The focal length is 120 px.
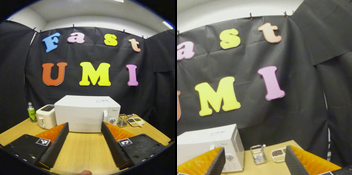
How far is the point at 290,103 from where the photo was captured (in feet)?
3.239

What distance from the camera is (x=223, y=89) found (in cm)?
94.0

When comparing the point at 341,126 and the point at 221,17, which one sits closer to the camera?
the point at 341,126

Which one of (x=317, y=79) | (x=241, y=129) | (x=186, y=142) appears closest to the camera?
(x=186, y=142)

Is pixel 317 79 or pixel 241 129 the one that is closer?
pixel 241 129

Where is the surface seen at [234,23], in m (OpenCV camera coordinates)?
(-0.284, -0.772, 1.079)

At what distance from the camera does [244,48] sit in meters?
1.028

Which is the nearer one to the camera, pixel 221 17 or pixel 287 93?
pixel 287 93

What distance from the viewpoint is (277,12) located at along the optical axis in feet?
4.032

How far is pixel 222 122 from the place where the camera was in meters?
0.883

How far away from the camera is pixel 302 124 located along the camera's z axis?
0.971 m

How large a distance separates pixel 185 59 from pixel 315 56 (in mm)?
1188

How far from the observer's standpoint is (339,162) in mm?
767

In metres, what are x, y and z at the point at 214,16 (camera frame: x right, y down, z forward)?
(-0.565, -1.010, 1.145)

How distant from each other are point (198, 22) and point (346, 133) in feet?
6.400

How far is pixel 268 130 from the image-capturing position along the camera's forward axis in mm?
923

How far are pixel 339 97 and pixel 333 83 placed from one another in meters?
0.137

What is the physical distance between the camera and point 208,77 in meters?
0.935

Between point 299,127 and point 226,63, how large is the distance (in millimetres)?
876

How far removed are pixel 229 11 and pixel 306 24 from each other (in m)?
0.911

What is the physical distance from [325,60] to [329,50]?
0.112 metres

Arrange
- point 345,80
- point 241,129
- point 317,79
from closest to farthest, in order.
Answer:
point 345,80 < point 241,129 < point 317,79

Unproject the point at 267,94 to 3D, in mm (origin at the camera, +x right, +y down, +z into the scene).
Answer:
(22, 61, 964)
